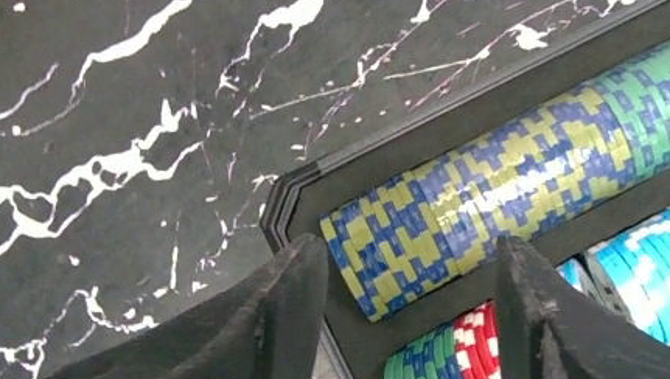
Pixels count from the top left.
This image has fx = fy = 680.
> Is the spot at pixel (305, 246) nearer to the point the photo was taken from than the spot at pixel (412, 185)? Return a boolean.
True
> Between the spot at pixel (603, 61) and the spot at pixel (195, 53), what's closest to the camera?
The spot at pixel (603, 61).
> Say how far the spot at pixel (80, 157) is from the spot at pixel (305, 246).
193 millimeters.
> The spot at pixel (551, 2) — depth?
276 millimeters.
